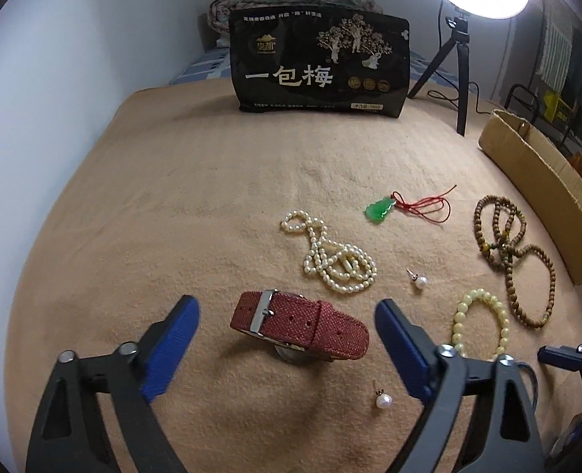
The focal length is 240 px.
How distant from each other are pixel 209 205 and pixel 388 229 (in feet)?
0.470

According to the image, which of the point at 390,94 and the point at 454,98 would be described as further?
the point at 454,98

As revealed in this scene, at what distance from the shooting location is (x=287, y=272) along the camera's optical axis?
0.155 meters

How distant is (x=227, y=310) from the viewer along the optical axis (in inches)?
5.49

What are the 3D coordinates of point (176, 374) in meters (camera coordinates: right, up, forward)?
(-0.067, -0.082, 0.114)

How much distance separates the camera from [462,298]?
0.450ft

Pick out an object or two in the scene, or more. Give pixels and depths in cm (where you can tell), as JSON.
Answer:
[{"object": "red woven watch", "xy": [303, 323], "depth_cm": 8.6}, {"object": "black snack bag", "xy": [318, 61], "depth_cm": 24.6}, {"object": "green jade pendant", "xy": [379, 211], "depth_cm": 18.3}, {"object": "tan blanket", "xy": [165, 222], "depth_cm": 18.0}, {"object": "white wall", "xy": [48, 104]}, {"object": "tripod", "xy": [463, 64]}]

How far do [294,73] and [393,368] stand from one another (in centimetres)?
32.0

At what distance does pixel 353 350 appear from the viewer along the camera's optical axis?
0.293 feet

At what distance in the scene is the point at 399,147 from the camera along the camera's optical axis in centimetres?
24.3

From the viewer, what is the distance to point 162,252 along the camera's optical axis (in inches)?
6.40

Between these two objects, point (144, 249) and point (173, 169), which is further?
point (173, 169)

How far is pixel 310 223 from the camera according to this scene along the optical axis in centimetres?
17.2

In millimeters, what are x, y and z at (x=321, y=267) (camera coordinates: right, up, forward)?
(19, -19, 152)

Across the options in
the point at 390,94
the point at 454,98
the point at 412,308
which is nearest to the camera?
the point at 412,308

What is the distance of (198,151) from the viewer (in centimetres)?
23.8

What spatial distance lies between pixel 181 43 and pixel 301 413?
938 mm

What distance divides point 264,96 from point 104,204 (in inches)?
9.31
